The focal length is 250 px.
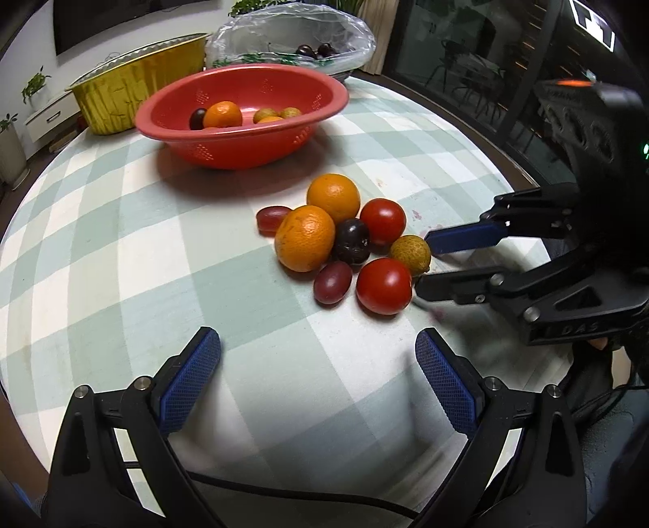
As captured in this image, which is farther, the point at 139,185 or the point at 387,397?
the point at 139,185

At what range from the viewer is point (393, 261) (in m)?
0.133

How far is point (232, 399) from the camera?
106 mm

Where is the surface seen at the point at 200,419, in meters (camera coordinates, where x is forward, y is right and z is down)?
(0.097, -0.058, 0.079)

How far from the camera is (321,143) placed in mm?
234

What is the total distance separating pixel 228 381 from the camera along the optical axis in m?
0.111

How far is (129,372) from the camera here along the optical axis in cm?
10.1

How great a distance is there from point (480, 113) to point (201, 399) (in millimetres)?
2718

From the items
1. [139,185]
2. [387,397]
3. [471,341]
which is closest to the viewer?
[387,397]

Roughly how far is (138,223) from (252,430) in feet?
0.535

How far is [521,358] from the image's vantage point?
0.426ft

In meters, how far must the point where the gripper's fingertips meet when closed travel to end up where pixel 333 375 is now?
0.029

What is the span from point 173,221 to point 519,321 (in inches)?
8.58

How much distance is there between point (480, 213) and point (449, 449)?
214 millimetres

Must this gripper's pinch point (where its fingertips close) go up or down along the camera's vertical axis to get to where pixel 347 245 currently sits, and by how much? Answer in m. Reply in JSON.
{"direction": "up", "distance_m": 0.043}

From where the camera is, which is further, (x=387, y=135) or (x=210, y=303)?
(x=387, y=135)

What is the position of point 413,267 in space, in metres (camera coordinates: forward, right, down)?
(0.141, 0.057, 0.004)

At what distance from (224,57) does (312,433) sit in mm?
401

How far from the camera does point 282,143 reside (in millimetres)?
172

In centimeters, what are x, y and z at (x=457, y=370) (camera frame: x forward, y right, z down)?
(7.6, 5.3, 4.1)

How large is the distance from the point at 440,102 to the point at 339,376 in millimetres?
2518

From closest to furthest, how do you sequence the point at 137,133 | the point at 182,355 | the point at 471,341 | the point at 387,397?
the point at 182,355 → the point at 387,397 → the point at 471,341 → the point at 137,133

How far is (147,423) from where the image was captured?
4.8cm

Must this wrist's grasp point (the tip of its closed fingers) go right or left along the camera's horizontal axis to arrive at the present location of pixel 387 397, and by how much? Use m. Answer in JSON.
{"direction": "right", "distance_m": 0.038}

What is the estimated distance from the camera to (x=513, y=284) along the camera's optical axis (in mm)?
90

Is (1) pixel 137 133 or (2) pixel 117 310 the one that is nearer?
(2) pixel 117 310

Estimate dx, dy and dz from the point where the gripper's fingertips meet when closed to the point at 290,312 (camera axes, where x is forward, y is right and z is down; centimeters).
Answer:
(0.6, -1.4, -0.6)
